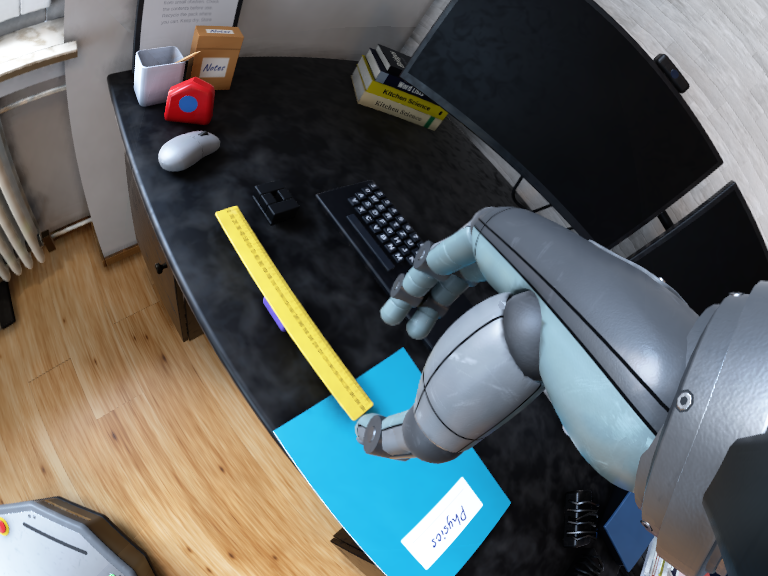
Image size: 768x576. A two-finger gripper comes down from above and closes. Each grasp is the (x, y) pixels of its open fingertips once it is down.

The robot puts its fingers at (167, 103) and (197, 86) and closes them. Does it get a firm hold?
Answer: Yes

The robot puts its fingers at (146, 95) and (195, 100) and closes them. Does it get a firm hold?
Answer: No

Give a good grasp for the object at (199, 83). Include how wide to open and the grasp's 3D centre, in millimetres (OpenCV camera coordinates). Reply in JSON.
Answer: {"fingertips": [[166, 93], [215, 100]], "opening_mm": 90, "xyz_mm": [-319, -316, 422]}

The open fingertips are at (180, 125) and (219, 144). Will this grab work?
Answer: No

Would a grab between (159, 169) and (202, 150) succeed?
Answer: No

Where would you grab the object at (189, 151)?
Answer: [[153, 153], [196, 175]]

